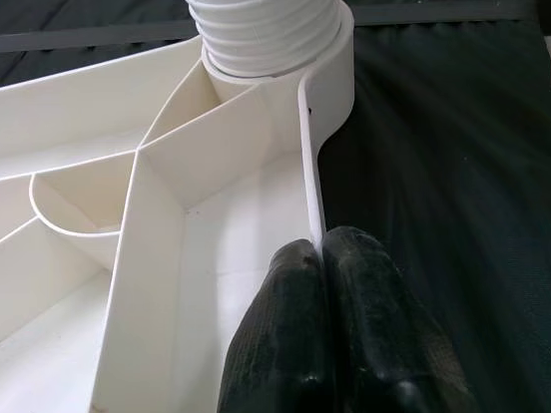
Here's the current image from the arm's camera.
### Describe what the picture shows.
Two dark gripper fingers are at the edge of a white plastic piece with several walled compartments and a ridged cylinder, on a black surface.

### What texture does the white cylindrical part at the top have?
Ridges running around it

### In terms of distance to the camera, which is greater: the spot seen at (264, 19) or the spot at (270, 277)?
the spot seen at (264, 19)

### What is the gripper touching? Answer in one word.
Plastic

